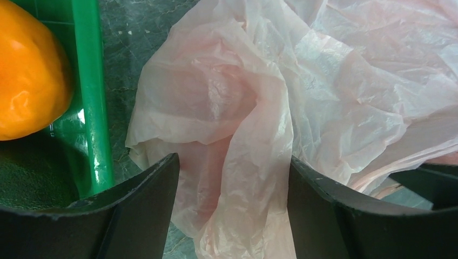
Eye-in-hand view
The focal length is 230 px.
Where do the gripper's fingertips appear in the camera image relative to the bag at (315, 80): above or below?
below
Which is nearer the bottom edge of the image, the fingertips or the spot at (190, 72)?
the fingertips
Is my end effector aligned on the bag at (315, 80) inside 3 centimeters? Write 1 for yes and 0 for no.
0
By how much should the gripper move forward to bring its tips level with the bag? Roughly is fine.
6 centimeters
